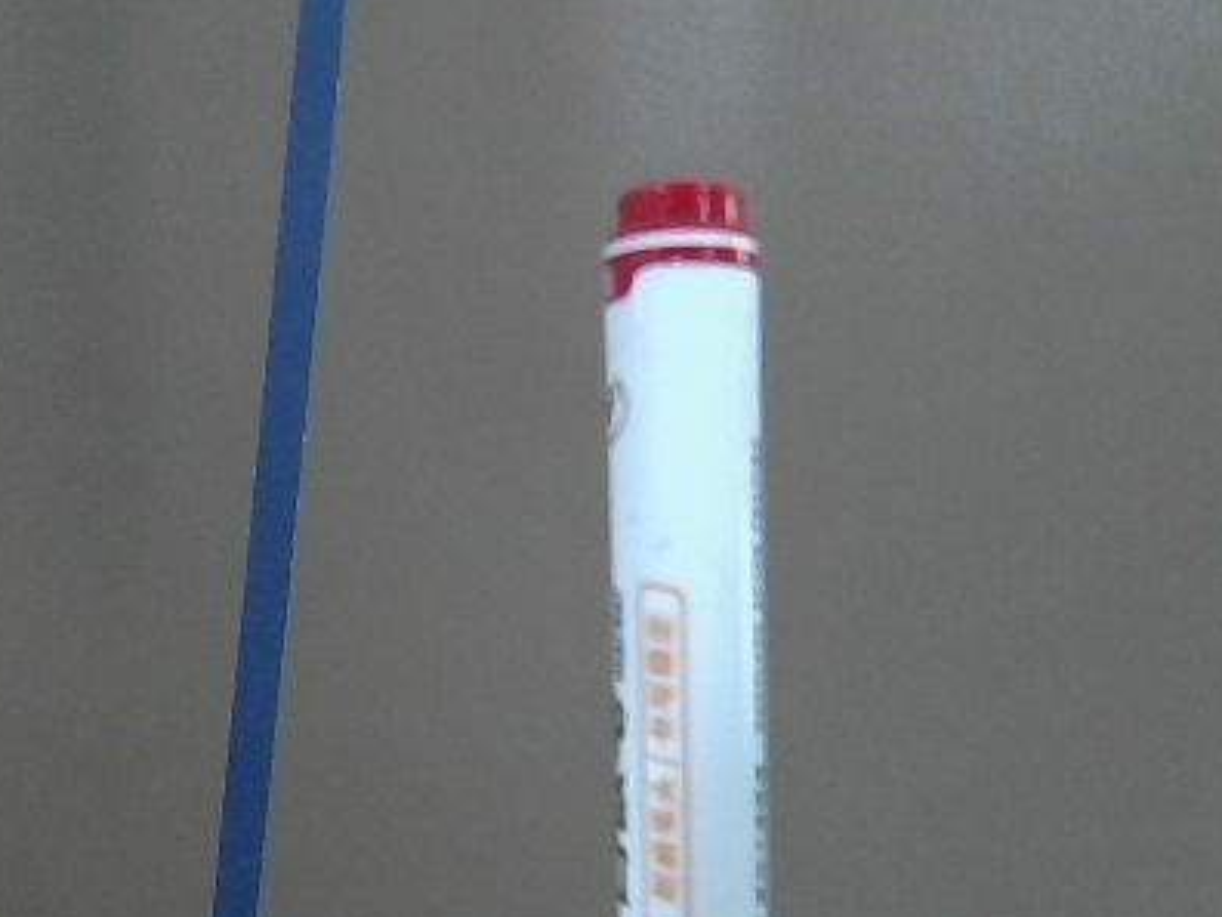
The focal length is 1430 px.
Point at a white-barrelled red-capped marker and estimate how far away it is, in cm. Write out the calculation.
Pixel: (680, 322)
Opposite edges: (618, 769), (763, 766)
Apparent size = √((763 − 618)² + (769 − 766)²) = 145 px
Actual size ≈ 1.3 cm
Distance from the camera = focal length × actual size / apparent size = 1430 × 1.3 / 145 = 12.8 cm
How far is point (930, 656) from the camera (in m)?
0.34
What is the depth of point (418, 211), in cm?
32.6
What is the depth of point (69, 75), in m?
0.32
